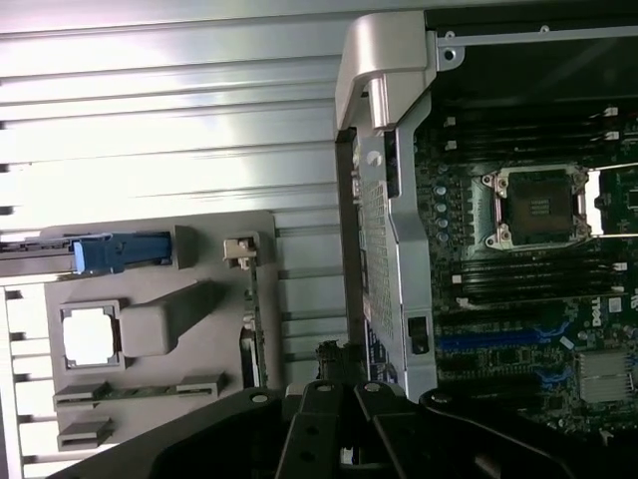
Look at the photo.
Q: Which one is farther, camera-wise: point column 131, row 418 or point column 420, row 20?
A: point column 131, row 418
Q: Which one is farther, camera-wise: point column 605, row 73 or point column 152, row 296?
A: point column 152, row 296
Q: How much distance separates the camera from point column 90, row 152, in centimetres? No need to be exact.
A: about 37 centimetres
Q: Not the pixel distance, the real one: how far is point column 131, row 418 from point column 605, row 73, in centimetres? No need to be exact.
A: about 49 centimetres
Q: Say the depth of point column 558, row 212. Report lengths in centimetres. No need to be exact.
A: about 35 centimetres
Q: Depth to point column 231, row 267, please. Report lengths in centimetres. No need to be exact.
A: about 33 centimetres
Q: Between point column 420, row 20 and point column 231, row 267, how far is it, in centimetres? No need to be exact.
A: about 23 centimetres
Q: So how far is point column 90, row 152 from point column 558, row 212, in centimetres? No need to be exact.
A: about 44 centimetres
